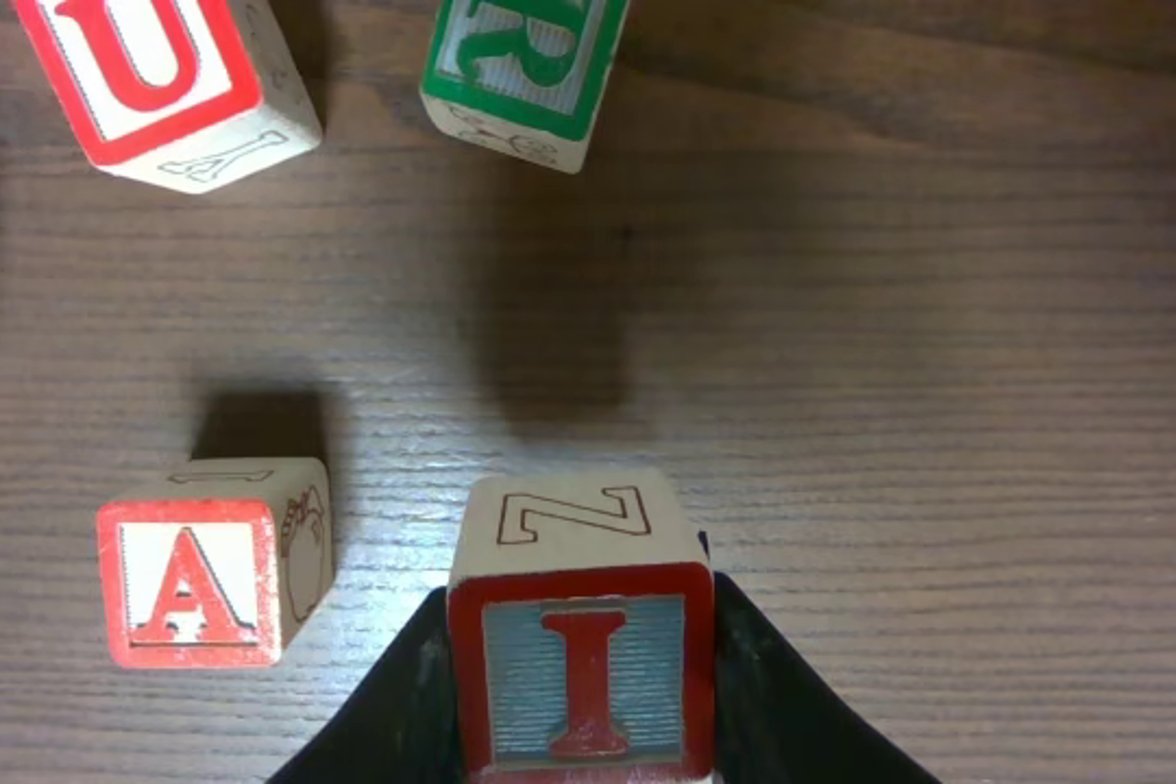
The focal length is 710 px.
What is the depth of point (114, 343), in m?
0.14
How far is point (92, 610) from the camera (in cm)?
15.2
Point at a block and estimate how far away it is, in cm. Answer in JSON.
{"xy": [214, 536], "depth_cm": 11.9}
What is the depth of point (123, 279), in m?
0.14
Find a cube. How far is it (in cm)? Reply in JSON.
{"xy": [582, 584], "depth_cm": 8.0}
